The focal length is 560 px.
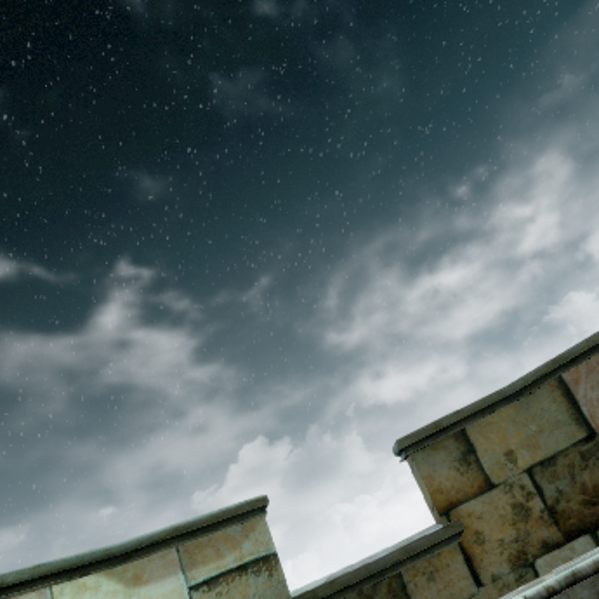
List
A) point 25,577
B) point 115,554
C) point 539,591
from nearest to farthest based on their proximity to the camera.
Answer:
point 539,591 → point 25,577 → point 115,554

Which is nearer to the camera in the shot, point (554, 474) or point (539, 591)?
point (539, 591)

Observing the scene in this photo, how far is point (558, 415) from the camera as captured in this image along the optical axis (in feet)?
14.3

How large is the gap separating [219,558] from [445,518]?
1776mm

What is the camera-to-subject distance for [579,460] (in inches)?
164

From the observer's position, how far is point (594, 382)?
14.0ft

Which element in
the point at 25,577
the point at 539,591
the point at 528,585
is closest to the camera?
the point at 539,591

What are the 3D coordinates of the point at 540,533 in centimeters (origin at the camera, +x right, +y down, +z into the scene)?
(191, 186, 406)

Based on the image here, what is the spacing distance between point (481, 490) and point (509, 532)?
378mm

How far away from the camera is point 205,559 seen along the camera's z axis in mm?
4201

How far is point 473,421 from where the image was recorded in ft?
15.1

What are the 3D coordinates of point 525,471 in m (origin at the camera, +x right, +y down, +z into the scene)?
(1.87, 1.43, 4.30)

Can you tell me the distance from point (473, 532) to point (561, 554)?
0.69m

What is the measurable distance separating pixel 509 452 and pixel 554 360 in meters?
0.87

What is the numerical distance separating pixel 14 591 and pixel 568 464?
4006 mm

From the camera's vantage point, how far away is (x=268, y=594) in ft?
13.5

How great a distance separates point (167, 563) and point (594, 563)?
3318mm

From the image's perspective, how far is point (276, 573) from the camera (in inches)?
166

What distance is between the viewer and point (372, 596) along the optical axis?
13.5ft

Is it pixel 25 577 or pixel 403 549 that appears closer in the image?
pixel 25 577

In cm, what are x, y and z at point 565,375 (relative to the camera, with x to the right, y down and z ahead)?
(228, 67, 442)

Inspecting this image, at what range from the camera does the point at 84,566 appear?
3.99 metres

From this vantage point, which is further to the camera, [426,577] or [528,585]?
[426,577]
